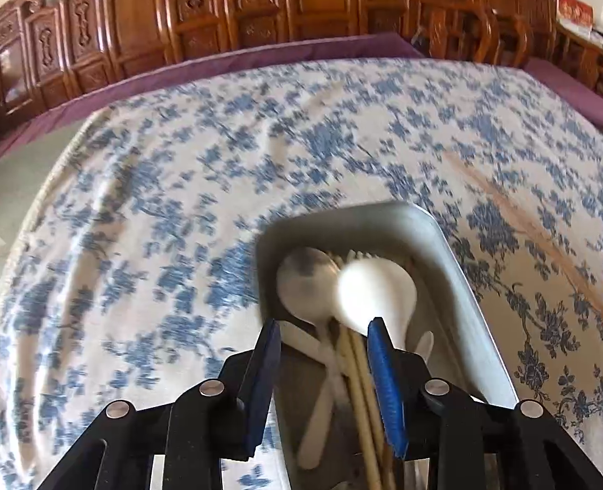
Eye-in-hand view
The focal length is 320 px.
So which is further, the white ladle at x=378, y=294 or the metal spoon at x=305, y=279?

metal spoon

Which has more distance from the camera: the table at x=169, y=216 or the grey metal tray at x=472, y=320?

table

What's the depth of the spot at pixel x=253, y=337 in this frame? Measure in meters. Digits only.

0.216

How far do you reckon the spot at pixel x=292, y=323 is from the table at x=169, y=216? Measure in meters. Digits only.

0.175

